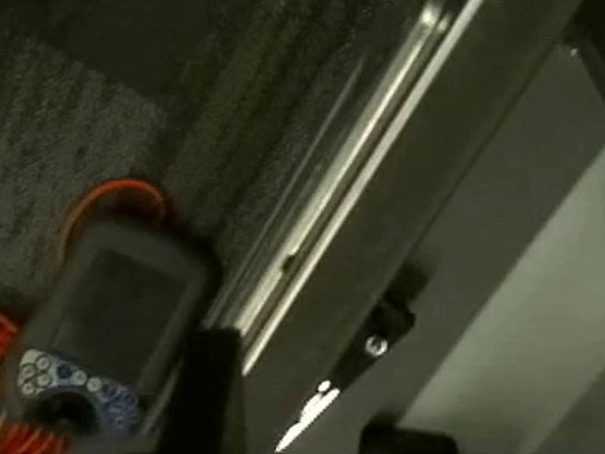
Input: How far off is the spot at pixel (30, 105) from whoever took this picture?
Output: Estimated at 1232 mm.
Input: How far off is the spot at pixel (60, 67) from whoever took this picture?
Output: Estimated at 1206 mm.
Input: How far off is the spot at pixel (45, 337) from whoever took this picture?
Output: Estimated at 1283 mm.
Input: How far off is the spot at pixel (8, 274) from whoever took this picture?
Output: Estimated at 1337 mm.
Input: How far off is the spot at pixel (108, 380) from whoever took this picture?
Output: Estimated at 1291 mm.
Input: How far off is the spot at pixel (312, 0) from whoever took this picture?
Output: Estimated at 1146 mm.
